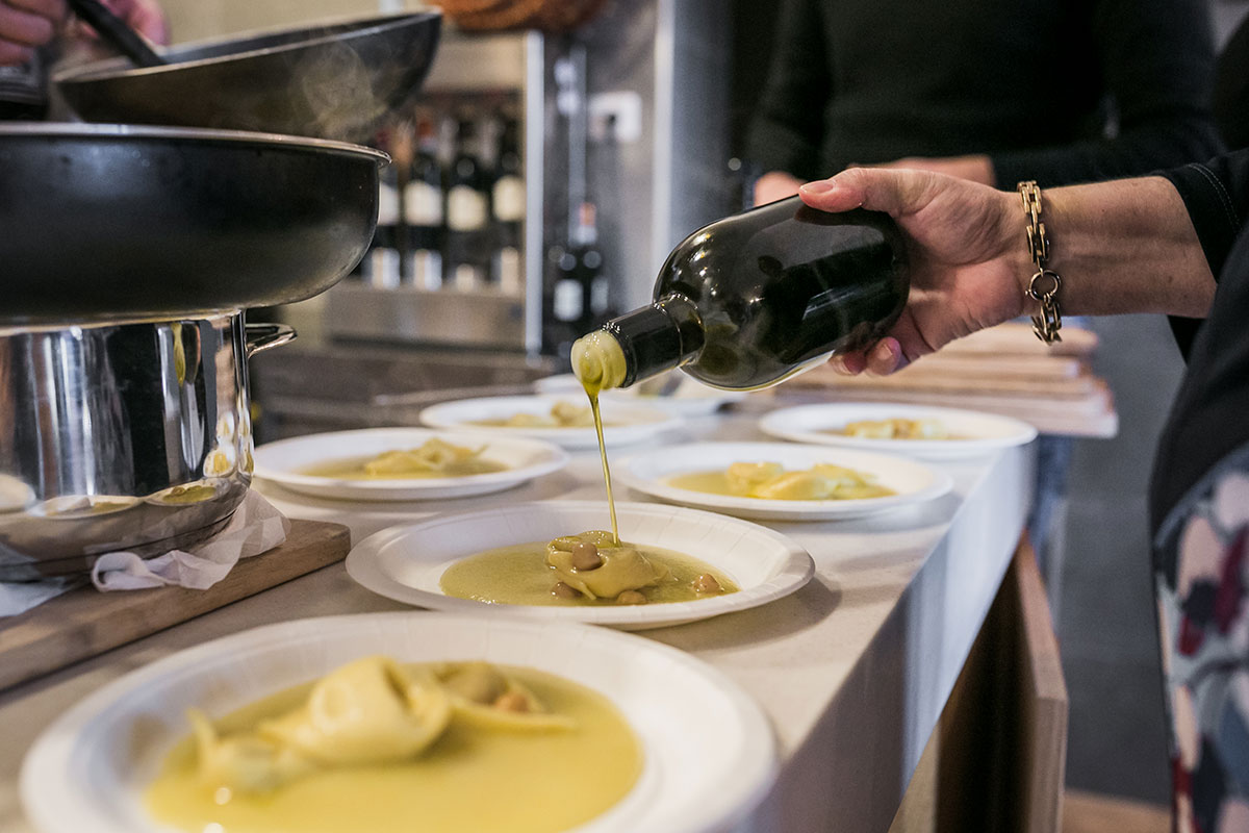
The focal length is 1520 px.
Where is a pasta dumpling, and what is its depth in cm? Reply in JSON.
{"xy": [329, 727], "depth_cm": 57.7}
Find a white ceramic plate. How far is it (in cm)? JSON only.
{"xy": [550, 520], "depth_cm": 86.1}
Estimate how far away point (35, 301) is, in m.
0.619
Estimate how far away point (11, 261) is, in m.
0.604
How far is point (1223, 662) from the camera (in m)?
0.582
